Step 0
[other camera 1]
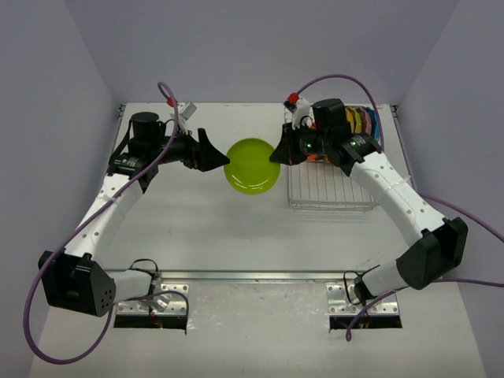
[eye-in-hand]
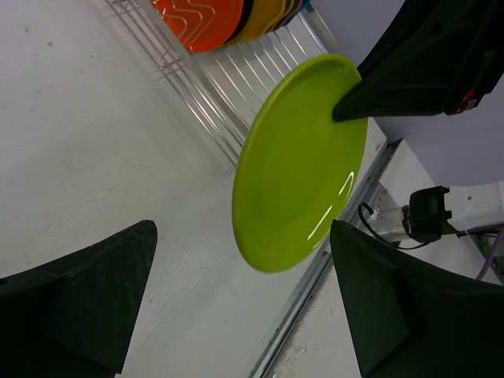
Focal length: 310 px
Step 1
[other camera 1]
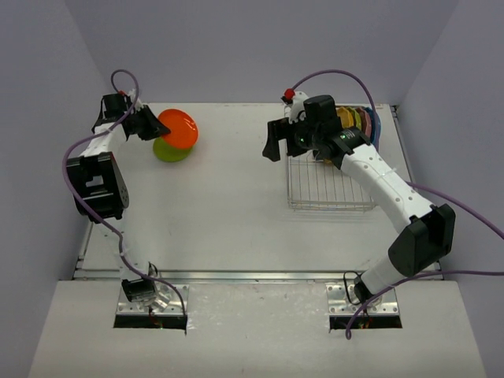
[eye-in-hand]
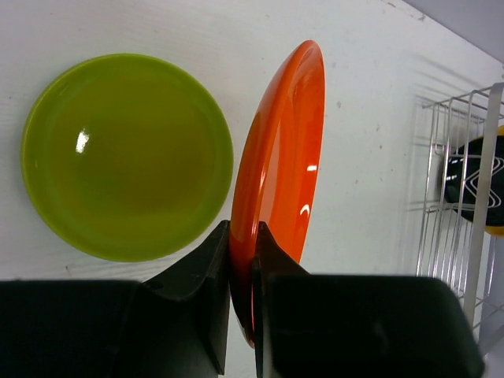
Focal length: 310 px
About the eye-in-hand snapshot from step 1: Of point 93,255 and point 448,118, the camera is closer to point 93,255.
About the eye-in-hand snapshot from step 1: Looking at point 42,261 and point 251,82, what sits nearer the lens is point 42,261.
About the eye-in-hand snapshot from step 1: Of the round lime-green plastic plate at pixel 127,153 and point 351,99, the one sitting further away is point 351,99.
